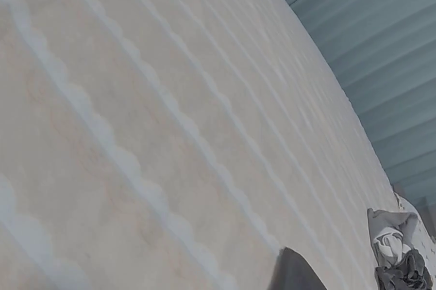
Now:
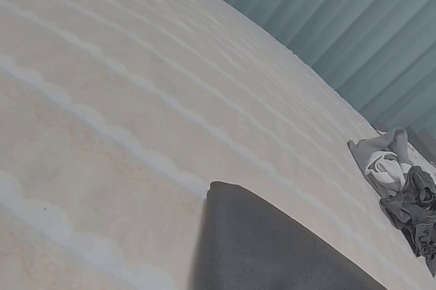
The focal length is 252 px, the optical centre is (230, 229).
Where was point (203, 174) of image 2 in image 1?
[279, 237]
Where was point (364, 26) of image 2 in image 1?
[419, 96]
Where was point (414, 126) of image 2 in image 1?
[429, 198]
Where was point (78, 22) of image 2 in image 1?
[213, 62]
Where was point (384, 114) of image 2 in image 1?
[406, 179]
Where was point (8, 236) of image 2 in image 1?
[187, 265]
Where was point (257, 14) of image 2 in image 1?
[329, 49]
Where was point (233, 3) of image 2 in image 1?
[311, 31]
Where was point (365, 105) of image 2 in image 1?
[393, 165]
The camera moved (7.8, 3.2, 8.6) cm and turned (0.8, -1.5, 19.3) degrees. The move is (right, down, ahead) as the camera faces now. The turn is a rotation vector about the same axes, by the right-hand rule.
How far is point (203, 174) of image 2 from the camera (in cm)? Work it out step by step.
In image 1: (279, 237)
Lens distortion: small
Corrected for the turn = (279, 237) rotated by (-0.8, 1.5, -19.3) degrees = (286, 223)
Parallax in x = 286 − 203 = 83 px
Pixels from centre = 286 − 230 = 56 px
Depth = (focal length × move right − pixels from centre × move ahead) / parallax = (252 × 7.8 − 56 × 8.6) / 83 = (1965.6 − 481.6) / 83 = 1484 / 83 = 17.9 cm
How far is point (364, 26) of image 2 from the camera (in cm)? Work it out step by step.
In image 1: (419, 96)
Lens distortion: too large to triangulate
Estimated depth ≈ 105.4 cm
